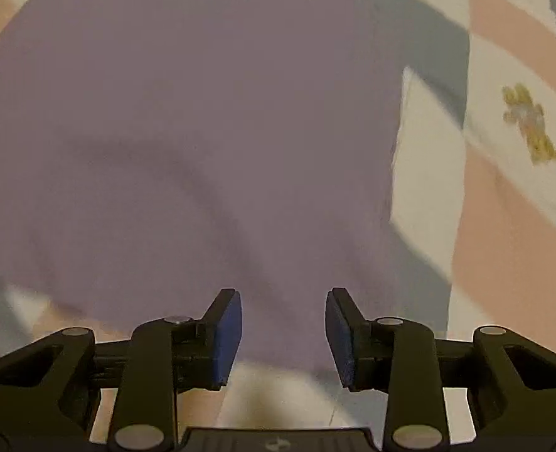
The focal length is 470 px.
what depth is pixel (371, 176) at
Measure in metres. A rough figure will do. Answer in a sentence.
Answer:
Measured from the camera, pixel (371, 176) is 0.33 m away.
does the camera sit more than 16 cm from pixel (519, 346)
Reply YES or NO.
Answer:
NO
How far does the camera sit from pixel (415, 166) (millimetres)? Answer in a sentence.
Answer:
Looking through the camera, pixel (415, 166) is about 350 mm away.
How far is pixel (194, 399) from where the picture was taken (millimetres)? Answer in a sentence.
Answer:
Pixel (194, 399) appears at a camera distance of 259 mm.
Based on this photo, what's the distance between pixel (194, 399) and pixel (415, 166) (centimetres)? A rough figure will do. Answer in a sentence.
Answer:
Pixel (194, 399) and pixel (415, 166) sit about 23 cm from each other.
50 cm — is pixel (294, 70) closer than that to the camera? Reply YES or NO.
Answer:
YES
